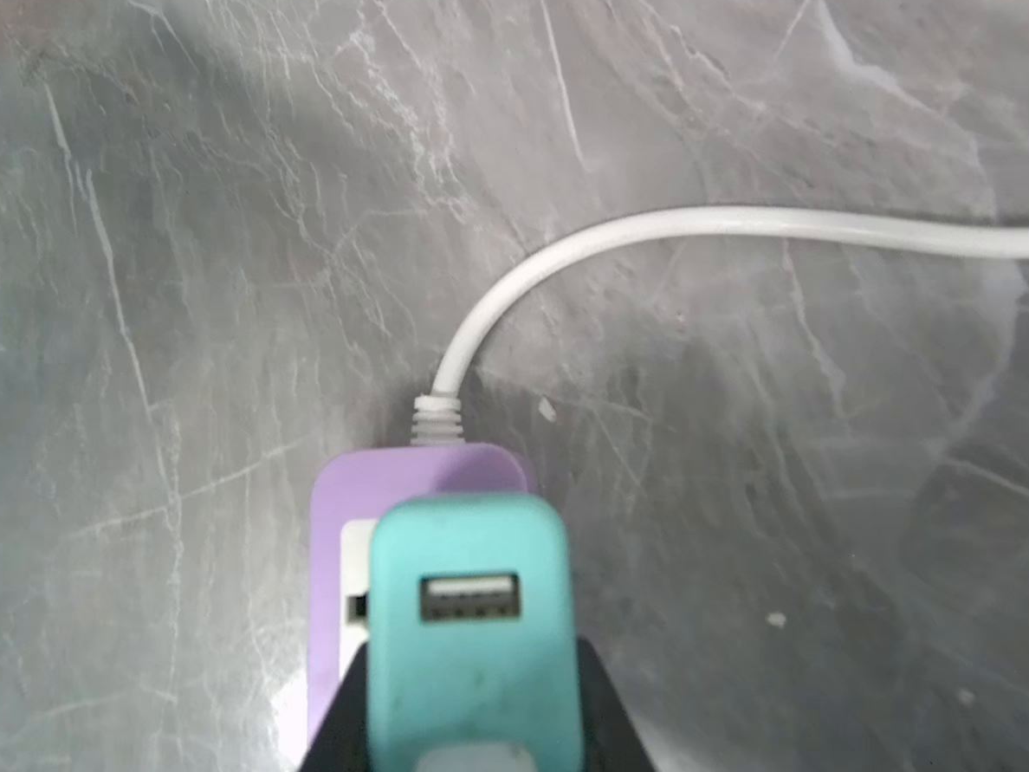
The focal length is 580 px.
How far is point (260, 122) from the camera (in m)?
0.175
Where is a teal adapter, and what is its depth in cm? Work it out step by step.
Location: (487, 697)
Opposite edges: (367, 685), (578, 682)
Size in the image = √((578 - 367)² + (685 - 682)²) = 211 px
True size ≈ 2.5 cm
Depth = focal length · true size / size in the image = 580 · 2.5 / 211 = 6.9 cm
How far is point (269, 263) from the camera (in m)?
0.166
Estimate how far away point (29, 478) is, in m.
0.166
